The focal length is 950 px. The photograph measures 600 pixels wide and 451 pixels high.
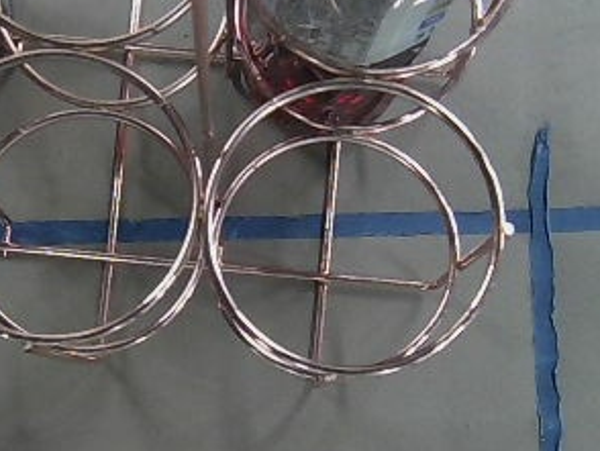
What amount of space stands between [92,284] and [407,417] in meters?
0.138

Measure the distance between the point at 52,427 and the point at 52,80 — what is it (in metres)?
0.143

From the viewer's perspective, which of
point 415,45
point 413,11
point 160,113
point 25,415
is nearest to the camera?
point 413,11

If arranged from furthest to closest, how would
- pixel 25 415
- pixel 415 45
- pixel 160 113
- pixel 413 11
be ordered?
pixel 160 113
pixel 25 415
pixel 415 45
pixel 413 11

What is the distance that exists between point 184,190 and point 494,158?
0.419 ft

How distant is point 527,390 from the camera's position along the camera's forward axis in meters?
0.383

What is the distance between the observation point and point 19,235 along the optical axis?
15.11 inches

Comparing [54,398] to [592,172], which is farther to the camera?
[592,172]

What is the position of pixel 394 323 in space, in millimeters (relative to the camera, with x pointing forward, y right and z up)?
(385, 38, -40)

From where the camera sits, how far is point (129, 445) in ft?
1.214

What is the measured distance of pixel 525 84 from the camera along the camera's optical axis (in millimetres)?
406

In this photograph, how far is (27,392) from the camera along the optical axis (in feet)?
1.220

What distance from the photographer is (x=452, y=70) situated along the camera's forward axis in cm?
39.1

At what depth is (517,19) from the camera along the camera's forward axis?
1.350ft

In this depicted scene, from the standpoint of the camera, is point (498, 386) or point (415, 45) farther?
point (498, 386)

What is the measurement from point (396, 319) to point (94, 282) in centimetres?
12.3

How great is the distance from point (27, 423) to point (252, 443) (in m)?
0.091

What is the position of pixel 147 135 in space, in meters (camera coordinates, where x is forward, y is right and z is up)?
(0.394, -0.063, 0.037)

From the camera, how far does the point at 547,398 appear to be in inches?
15.06

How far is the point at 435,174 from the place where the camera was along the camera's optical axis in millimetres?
397

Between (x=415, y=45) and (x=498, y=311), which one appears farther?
(x=498, y=311)

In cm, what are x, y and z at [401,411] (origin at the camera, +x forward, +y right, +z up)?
(37.9, 4.1, -7.4)

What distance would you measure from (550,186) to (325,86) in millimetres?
155
